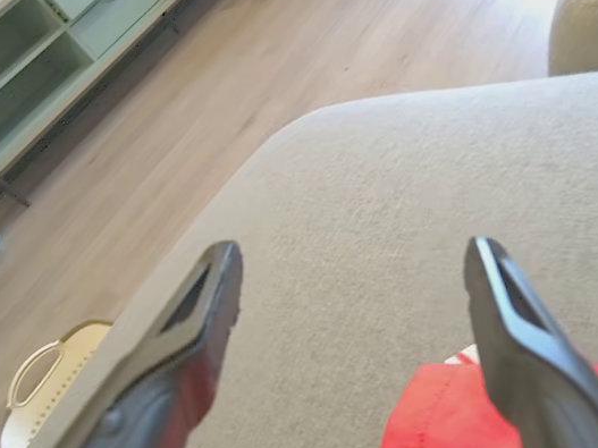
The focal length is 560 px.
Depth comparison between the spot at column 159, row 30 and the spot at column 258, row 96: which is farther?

the spot at column 159, row 30

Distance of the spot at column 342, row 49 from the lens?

1.47 m

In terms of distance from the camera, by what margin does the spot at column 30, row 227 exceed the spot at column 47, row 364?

0.92 m

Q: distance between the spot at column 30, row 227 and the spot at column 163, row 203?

0.63 m

